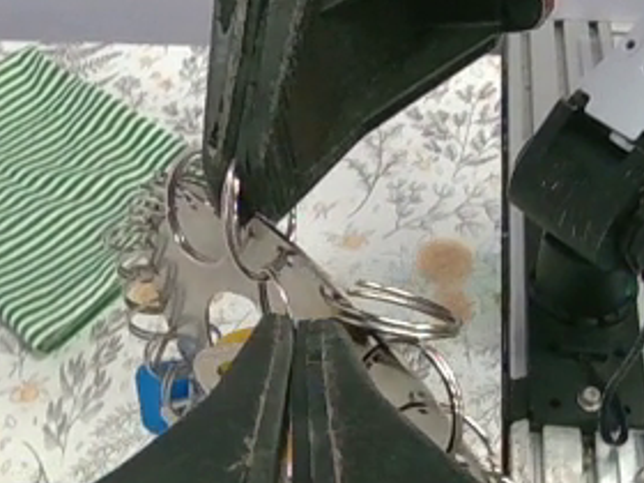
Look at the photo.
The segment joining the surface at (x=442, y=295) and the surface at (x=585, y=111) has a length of 17.2 centimeters.
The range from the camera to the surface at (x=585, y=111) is 48.7 centimeters.
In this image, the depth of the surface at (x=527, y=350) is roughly 56.0 centimeters.
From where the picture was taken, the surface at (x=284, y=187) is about 14.0 centimeters away.
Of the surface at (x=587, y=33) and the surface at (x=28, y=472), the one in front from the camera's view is the surface at (x=28, y=472).
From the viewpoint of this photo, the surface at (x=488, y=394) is 55.4 centimeters away.
